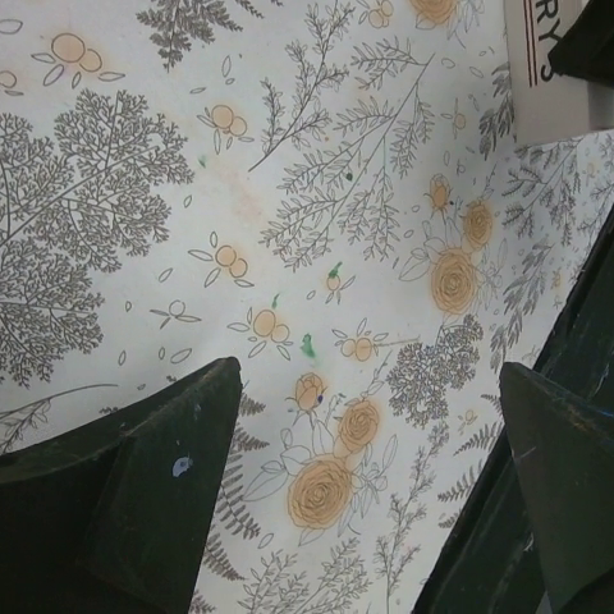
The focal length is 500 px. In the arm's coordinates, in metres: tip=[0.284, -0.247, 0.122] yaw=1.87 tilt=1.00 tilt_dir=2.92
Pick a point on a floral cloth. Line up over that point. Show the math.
Floral cloth: at (288, 186)
Spot straight below the gripper: (235, 339)
Offset right in the image ≈ 0.027 m
Offset up in the image ≈ 0.072 m
Image right, in the arm's axes = (cos(yaw), sin(yaw)) = (cos(1.87), sin(1.87)) = (-0.295, 0.956)
Image up, in the arm's axes = (-sin(yaw), cos(yaw)) = (-0.956, -0.295)
Move = offset right × image right + offset up × image up = 0.027 × (-0.295, 0.956) + 0.072 × (-0.956, -0.295) = (-0.077, 0.005) m
Target = tip + move = (0.284, -0.247) + (-0.077, 0.005) = (0.207, -0.242) m
Distance to move = √((-0.077)² + 0.005²) = 0.077 m
Already lined up (within 0.02 m)? 0.077 ≥ 0.02, so no
